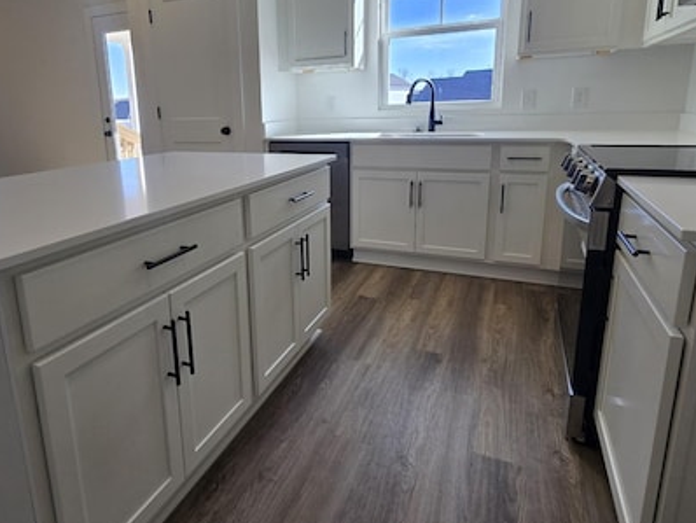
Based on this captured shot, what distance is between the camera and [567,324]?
206cm

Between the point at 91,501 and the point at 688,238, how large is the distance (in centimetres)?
127

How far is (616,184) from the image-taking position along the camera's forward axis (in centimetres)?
145

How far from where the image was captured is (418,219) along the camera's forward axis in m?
3.14

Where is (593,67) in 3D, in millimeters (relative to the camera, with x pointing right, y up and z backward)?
(1541, 1257, -3119)

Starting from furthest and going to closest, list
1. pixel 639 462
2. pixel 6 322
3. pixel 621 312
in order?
pixel 621 312 > pixel 639 462 > pixel 6 322

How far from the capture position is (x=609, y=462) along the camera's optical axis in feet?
4.79

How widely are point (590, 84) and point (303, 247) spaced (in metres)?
2.39

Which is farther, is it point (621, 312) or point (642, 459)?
point (621, 312)

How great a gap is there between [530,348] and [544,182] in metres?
1.02

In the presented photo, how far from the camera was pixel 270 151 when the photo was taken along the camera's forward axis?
3.32 meters

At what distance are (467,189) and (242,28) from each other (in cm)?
190

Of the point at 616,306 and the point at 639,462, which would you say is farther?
the point at 616,306

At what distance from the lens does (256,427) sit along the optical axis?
1727 mm

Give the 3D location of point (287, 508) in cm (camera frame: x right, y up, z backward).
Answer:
(-19, -70, -142)

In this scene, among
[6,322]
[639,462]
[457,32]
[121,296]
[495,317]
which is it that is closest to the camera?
[6,322]

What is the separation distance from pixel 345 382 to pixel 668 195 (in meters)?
1.31

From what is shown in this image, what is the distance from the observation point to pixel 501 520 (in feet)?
4.73

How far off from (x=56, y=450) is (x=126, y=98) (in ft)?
14.1

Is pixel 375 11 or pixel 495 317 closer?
pixel 495 317

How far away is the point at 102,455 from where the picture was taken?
1007mm

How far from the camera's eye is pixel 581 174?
181cm

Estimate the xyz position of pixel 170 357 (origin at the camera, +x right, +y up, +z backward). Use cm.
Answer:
(-46, -24, -118)
